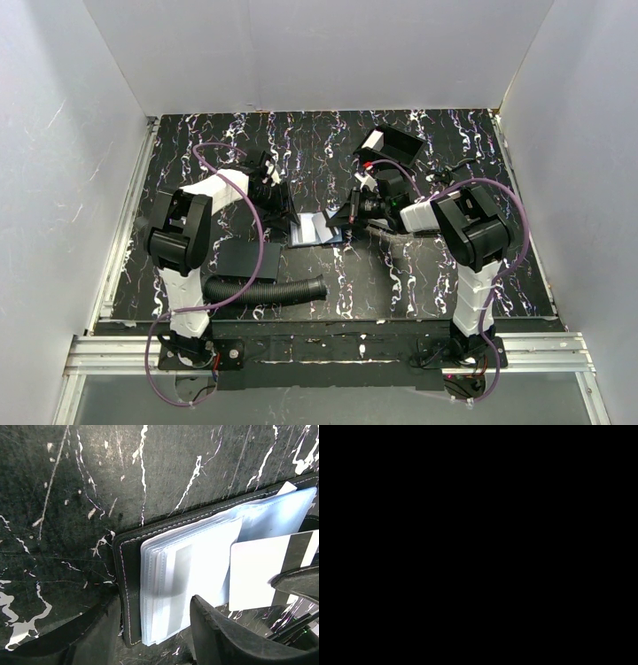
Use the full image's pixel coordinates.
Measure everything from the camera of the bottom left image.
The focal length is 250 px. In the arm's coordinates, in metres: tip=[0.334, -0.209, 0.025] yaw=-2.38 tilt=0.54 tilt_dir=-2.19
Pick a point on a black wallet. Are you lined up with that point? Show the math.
Black wallet: pixel (127, 577)
Where the gripper would land: (153, 598)
Offset right in the picture ≈ -0.012 m
Offset up in the picture ≈ 0.020 m
Picture right, in the arm's axes = (cos(yaw), sin(yaw)) = (cos(-2.38), sin(-2.38)) = (-0.724, -0.690)
Picture up, in the arm's axes = (-sin(yaw), cos(yaw)) = (0.690, -0.724)
Move = offset right × picture right + offset up × picture up = -0.012 × (-0.724, -0.690) + 0.020 × (0.690, -0.724) = (0.022, -0.006) m
Target = tip + move = (0.334, -0.209) + (0.022, -0.006) = (0.356, -0.215) m
Length of the move = √(0.022² + (-0.006)²) = 0.023 m
Lined up (within 0.02 m)? 0.023 ≥ 0.02, so no
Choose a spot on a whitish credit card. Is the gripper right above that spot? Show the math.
Whitish credit card: pixel (260, 574)
Where the gripper would land: (153, 598)
Offset right in the picture ≈ 0.079 m
Offset up in the picture ≈ -0.010 m, ignoring height (the point only appears above the landing spot because of the viewpoint)
Picture right, in the arm's axes = (cos(yaw), sin(yaw)) = (cos(-2.38), sin(-2.38)) = (-0.724, -0.690)
Picture up, in the arm's axes = (-sin(yaw), cos(yaw)) = (0.690, -0.724)
Move = offset right × picture right + offset up × picture up = 0.079 × (-0.724, -0.690) + (-0.010) × (0.690, -0.724) = (-0.064, -0.047) m
Target = tip + move = (0.334, -0.209) + (-0.064, -0.047) = (0.270, -0.256) m
Length of the move = √((-0.064)² + (-0.047)²) = 0.079 m
Lined up (within 0.02 m)? 0.079 ≥ 0.02, so no
